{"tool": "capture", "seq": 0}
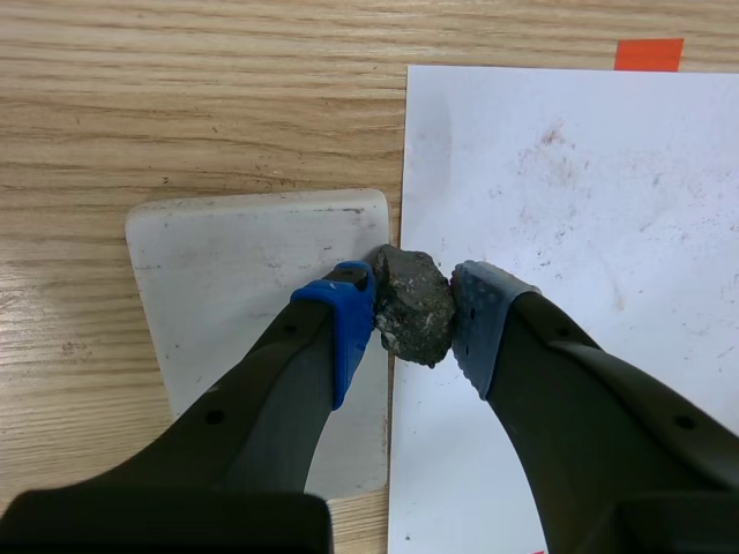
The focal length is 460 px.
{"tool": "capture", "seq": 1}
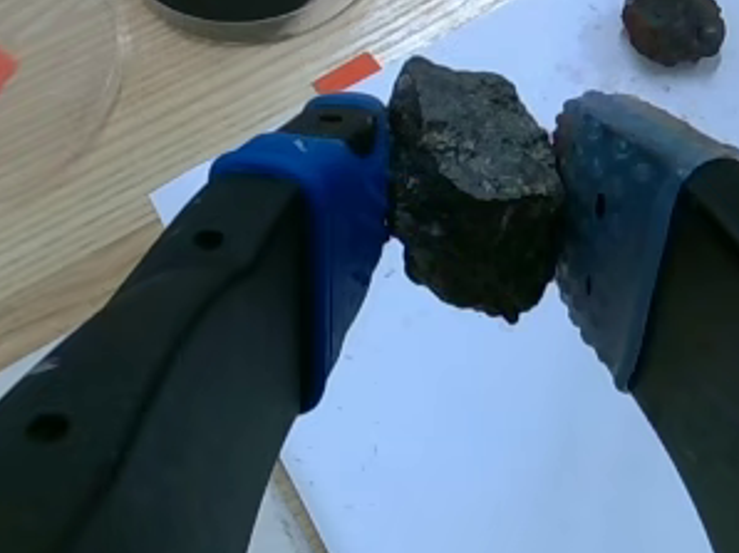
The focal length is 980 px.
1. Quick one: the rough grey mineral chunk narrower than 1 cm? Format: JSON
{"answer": false}
